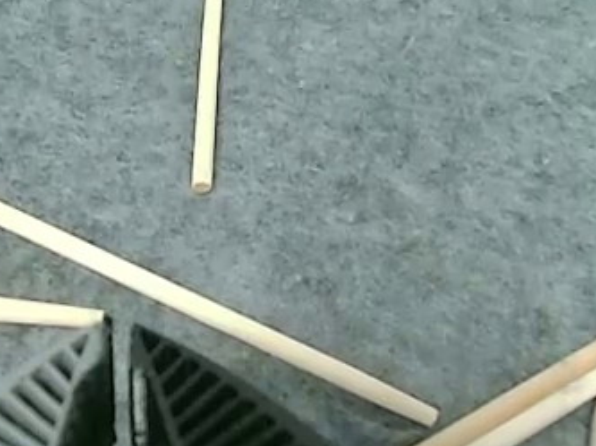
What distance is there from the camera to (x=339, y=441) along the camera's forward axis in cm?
19.1

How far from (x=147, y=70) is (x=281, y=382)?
0.100m

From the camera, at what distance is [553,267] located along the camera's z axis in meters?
0.230

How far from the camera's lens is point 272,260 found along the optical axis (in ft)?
0.691

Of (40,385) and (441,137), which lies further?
(441,137)

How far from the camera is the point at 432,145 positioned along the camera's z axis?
24.4 cm

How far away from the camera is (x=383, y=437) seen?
0.633ft

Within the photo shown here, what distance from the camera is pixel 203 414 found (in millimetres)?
106

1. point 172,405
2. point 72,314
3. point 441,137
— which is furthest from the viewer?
point 441,137

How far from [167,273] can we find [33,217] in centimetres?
3.7

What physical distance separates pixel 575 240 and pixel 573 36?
83 mm

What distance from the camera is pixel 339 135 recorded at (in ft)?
0.782

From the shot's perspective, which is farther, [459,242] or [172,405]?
[459,242]

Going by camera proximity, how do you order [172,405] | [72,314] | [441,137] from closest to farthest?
[172,405], [72,314], [441,137]

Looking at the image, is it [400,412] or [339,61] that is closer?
[400,412]

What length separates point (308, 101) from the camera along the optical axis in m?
0.242

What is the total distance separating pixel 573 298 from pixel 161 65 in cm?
13.1

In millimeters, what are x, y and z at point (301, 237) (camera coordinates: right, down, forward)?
(1, 4, 216)

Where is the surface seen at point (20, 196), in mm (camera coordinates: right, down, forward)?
(-72, -7, 203)

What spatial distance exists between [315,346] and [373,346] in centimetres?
1.5

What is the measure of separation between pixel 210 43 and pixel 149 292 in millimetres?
88

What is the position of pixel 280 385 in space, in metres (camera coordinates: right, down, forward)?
(-0.004, 0.039, 0.194)

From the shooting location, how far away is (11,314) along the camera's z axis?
0.183 metres
